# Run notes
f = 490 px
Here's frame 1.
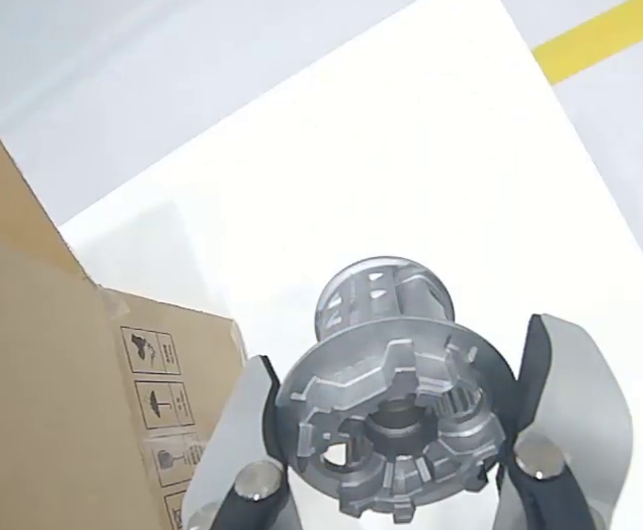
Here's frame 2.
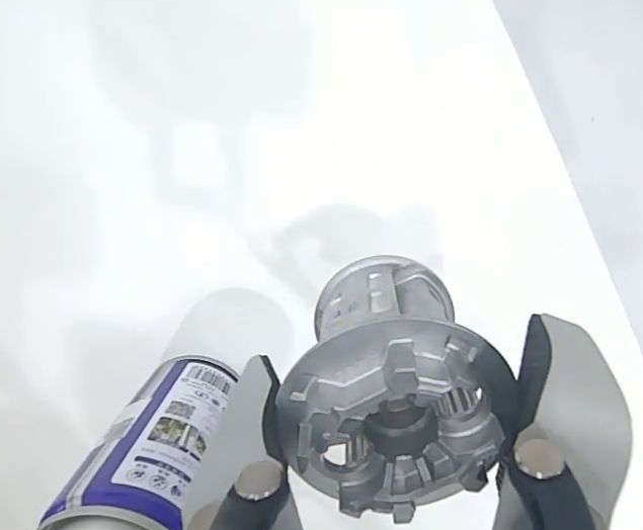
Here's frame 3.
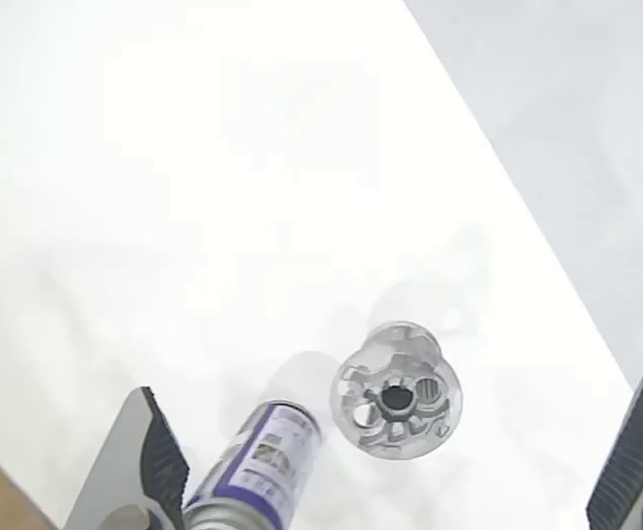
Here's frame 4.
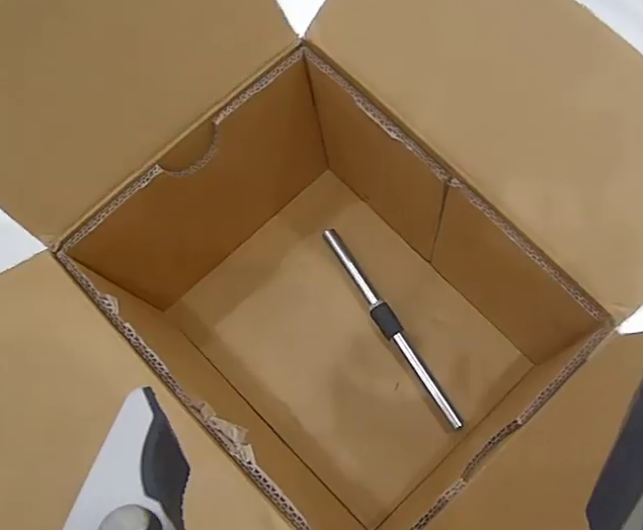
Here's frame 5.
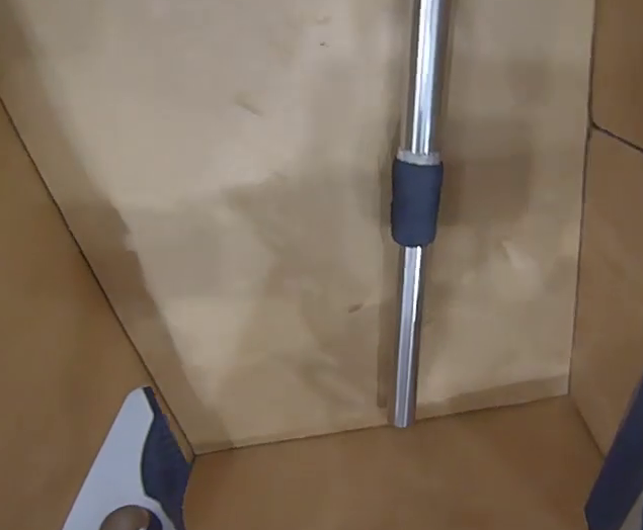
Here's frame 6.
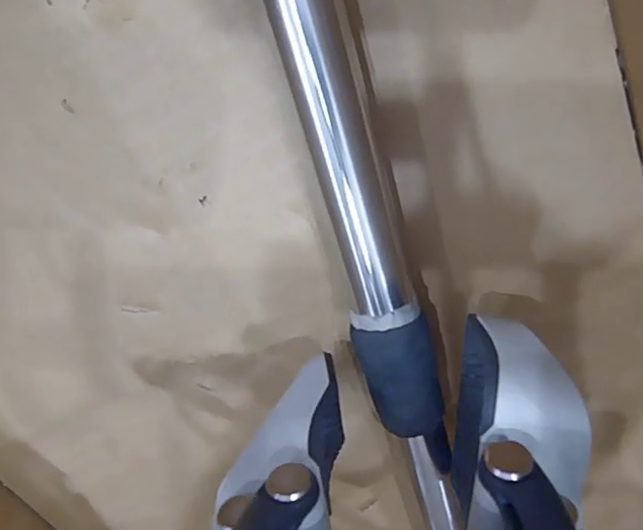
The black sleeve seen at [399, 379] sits 12.1 centimeters from the camera.
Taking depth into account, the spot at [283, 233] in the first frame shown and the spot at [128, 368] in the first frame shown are 20.0 centimeters apart.
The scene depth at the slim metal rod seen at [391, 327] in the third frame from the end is 44.4 centimeters.
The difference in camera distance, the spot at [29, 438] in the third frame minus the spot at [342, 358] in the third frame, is 5.4 centimeters.
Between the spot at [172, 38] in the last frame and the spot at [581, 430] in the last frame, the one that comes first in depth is the spot at [581, 430] in the last frame.
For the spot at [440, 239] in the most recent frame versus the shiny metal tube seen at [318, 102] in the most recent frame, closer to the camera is the shiny metal tube seen at [318, 102] in the most recent frame.
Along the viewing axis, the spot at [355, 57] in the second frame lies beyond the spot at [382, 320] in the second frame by 7.3 centimeters.
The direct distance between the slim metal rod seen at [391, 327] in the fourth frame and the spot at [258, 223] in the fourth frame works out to 16.9 centimeters.
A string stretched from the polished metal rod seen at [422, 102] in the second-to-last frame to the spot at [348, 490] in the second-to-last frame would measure 18.7 centimeters.
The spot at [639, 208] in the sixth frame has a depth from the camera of 11.4 centimeters.
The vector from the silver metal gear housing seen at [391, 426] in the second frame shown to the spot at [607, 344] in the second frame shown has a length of 14.2 centimeters.
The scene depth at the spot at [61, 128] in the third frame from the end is 34.5 centimeters.
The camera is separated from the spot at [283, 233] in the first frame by 47.8 centimeters.
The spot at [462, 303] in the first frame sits 39.7 centimeters from the camera.
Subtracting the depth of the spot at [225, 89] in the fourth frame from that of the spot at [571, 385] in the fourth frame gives -9.0 centimeters.
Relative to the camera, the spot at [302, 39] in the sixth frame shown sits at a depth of 10.1 centimeters.
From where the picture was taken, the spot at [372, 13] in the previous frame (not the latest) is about 18.4 centimeters away.
